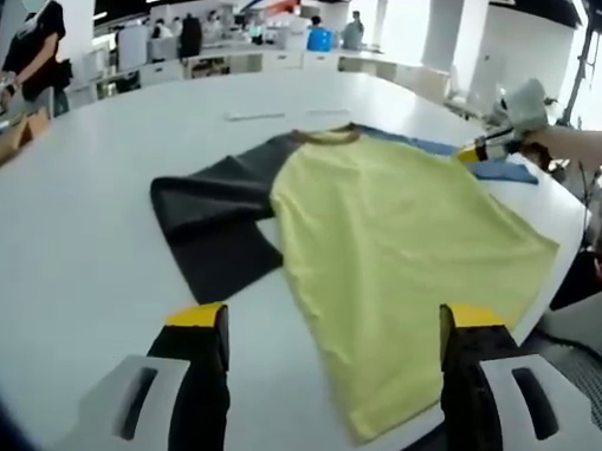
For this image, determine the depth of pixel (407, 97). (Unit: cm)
roughly 75.8 cm
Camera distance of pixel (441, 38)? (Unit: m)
roughly 2.686 m
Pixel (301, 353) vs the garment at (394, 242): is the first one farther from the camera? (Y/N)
N
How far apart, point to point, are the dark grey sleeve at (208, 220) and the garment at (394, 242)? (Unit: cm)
roughly 19.9 cm
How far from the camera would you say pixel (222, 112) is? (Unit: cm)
roughly 53.0 cm
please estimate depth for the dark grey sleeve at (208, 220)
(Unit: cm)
roughly 25.9 cm
